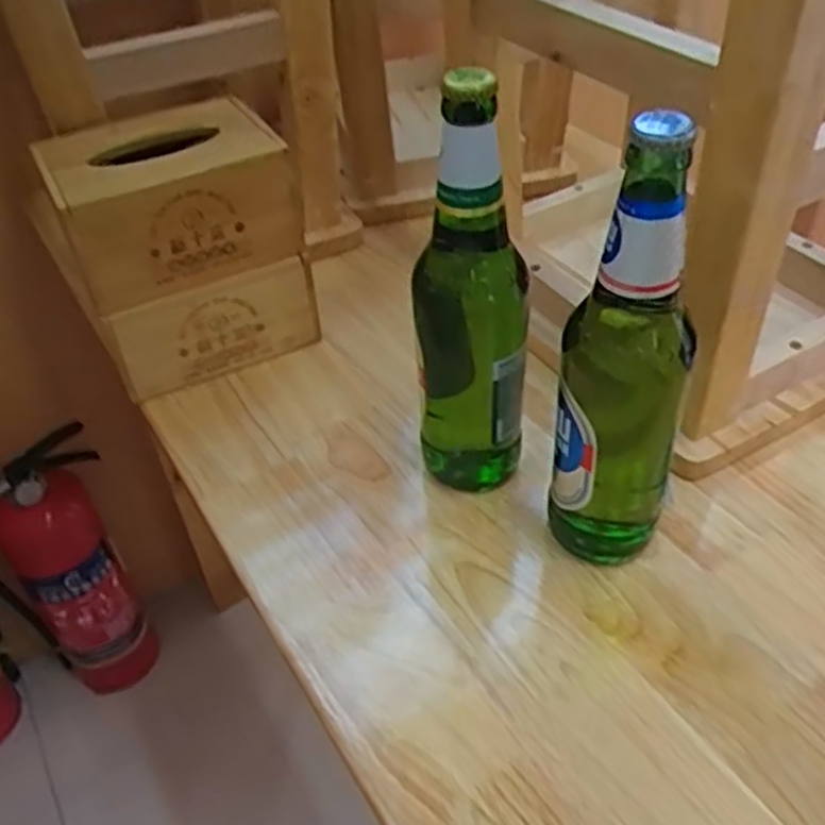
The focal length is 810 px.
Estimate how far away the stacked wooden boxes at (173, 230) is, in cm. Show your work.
Endpoints: (137, 116), (210, 379)
Physical size ≈ 21.2 cm
Apparent size = √((210 − 137)² + (379 − 116)²) = 273 px
Distance from the camera = focal length × physical size ÷ apparent size = 810 × 21.2 ÷ 273 = 62.9 cm
